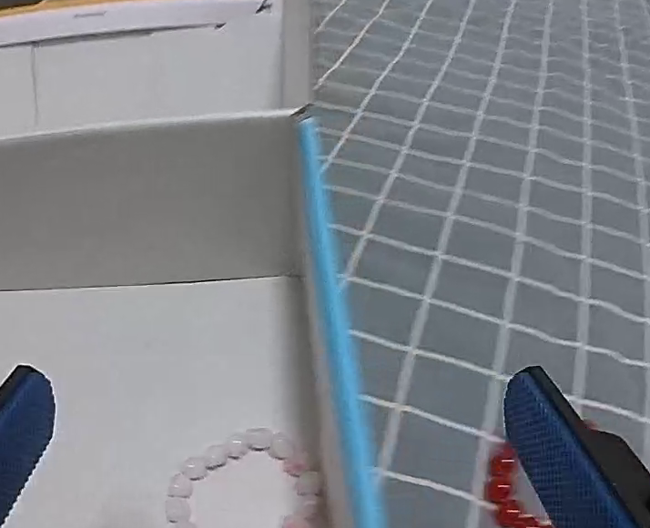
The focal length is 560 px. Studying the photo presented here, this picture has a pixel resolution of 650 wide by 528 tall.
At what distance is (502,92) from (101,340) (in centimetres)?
40.9

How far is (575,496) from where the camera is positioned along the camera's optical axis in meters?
0.083

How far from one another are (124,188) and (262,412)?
13.5cm

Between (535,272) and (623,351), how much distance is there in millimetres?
78

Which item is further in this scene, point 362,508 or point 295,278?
point 295,278

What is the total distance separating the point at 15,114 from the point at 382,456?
0.412m

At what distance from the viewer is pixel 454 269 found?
0.344 metres

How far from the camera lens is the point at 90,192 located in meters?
0.266

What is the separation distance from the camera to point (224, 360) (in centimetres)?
30.1

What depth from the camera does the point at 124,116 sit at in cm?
44.6

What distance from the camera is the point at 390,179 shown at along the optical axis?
0.404 m

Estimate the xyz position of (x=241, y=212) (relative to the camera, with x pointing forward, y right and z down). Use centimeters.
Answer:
(29.1, -4.4, -2.7)

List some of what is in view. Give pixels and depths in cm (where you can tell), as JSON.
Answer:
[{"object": "pink bead bracelet", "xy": [243, 494]}, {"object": "white cardboard box", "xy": [53, 208], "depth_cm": 27.1}, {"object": "red bead bracelet", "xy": [516, 504]}, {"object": "grey checked bedspread", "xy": [588, 135], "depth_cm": 45.3}]

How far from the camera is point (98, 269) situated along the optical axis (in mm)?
313

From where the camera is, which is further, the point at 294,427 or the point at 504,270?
the point at 504,270

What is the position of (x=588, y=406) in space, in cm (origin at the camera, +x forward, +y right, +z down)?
(28.1, 14.6, 8.1)

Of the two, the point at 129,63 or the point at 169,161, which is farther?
the point at 129,63

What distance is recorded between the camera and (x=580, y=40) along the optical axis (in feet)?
1.905
